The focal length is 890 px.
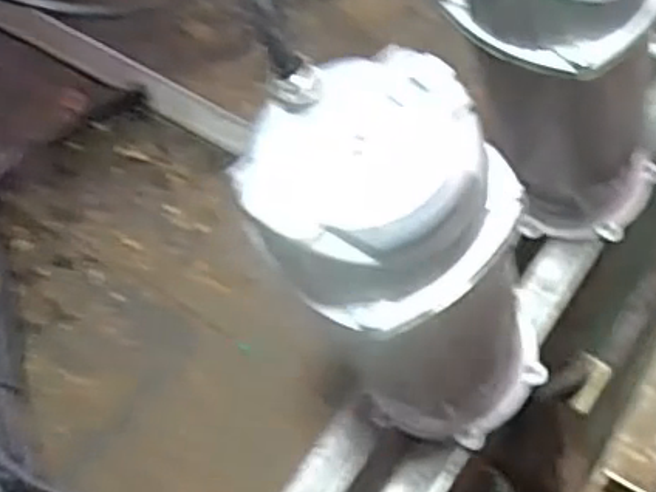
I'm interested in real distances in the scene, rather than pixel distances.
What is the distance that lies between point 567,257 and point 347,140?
32.2cm

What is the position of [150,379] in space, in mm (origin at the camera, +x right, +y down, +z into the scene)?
(-125, 100, 744)

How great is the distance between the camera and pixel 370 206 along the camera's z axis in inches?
16.84

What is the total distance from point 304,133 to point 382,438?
29.9cm

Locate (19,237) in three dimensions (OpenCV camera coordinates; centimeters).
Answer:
(-24.9, -1.1, 84.9)

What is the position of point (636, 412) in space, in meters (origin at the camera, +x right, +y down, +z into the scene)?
(0.231, 0.126, 0.641)

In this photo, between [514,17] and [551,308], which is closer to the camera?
[514,17]

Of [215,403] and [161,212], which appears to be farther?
[161,212]

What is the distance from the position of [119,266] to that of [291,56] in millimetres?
410

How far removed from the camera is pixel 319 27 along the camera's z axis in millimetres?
877

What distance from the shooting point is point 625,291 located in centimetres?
140.3

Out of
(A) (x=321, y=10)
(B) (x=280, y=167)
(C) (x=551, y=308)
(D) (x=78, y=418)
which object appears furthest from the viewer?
(A) (x=321, y=10)

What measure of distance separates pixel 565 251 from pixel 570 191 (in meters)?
0.069

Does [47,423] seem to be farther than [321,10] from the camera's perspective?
No

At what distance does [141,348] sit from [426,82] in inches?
15.51

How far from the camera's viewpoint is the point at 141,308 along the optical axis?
791 millimetres

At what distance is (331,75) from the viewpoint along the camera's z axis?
0.464m

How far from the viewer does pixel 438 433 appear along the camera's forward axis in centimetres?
66.0

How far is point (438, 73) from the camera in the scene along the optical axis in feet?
1.471

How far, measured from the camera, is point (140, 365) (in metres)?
0.752

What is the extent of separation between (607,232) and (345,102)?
1.067 feet

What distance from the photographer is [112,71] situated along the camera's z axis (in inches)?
36.55

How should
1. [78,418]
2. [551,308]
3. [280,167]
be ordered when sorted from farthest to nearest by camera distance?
[78,418], [551,308], [280,167]
